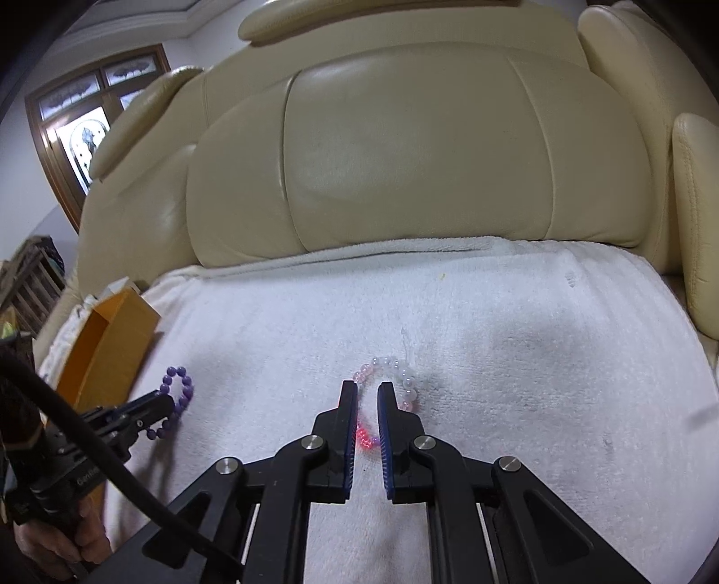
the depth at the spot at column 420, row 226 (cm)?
25.7
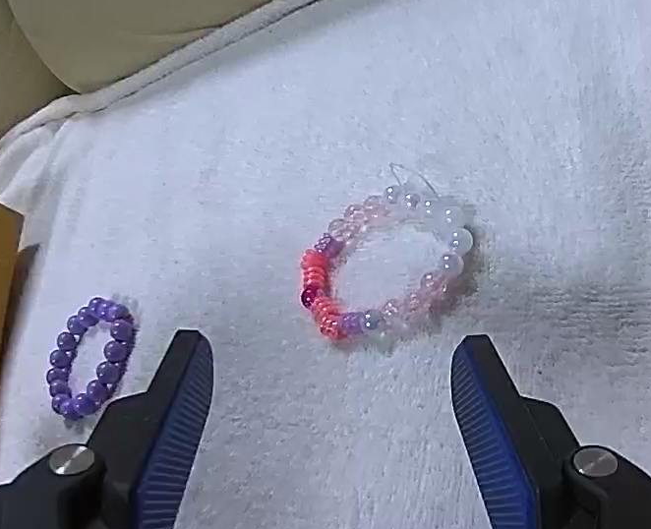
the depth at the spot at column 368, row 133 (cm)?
22.0
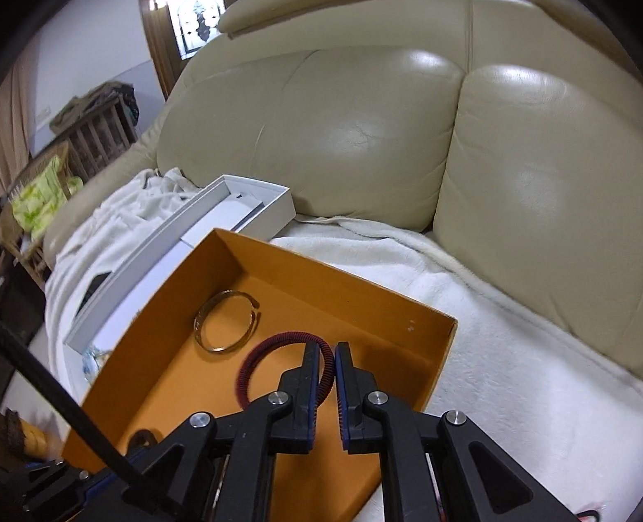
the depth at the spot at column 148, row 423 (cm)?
15.5
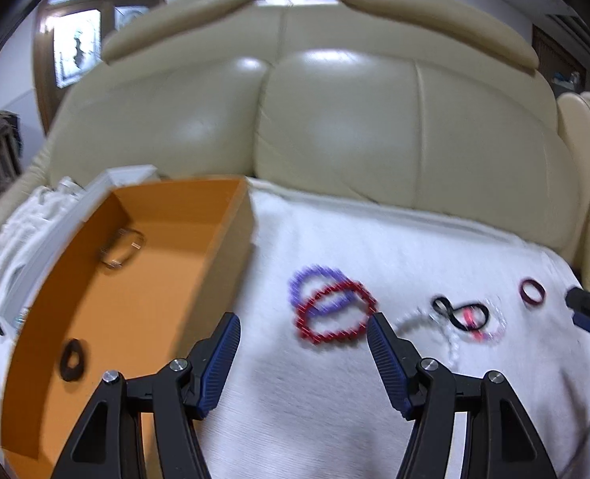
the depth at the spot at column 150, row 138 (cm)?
36.1
